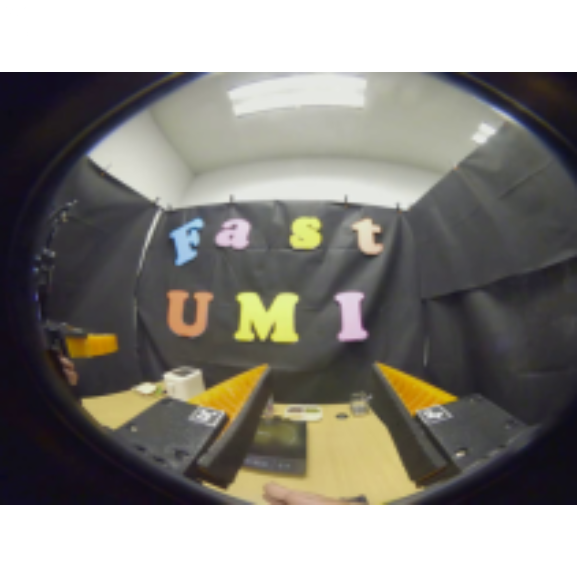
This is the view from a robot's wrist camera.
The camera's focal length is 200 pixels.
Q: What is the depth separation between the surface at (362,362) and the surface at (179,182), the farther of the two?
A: 1.48 meters
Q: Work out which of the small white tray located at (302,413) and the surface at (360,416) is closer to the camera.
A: the surface at (360,416)
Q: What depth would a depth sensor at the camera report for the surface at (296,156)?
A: 2.35 meters
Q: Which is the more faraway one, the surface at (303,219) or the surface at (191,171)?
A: the surface at (191,171)
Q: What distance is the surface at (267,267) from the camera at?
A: 1.19 meters
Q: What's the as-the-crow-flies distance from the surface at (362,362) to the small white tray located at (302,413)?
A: 0.45 meters
